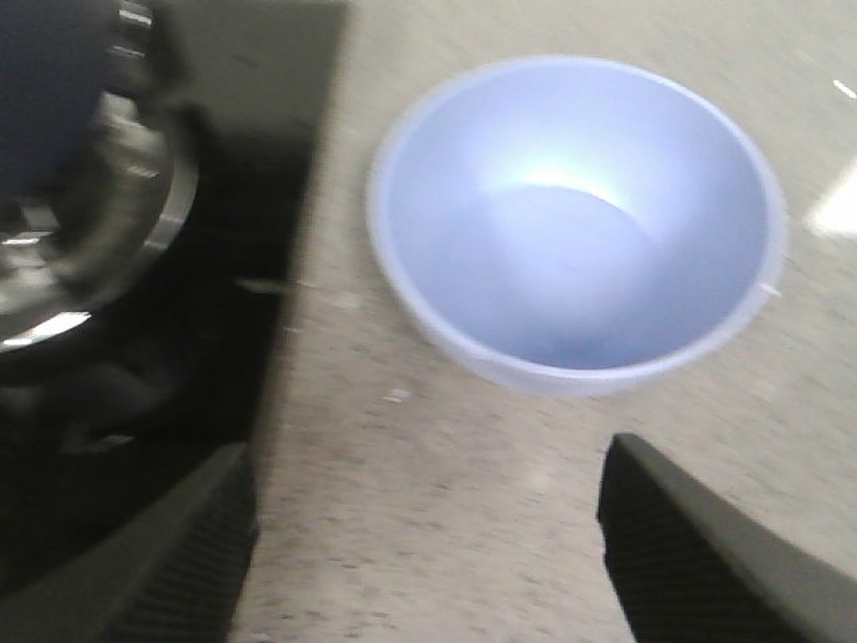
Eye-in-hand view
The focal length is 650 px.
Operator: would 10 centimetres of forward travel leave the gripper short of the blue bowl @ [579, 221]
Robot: yes
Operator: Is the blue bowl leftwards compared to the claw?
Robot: no
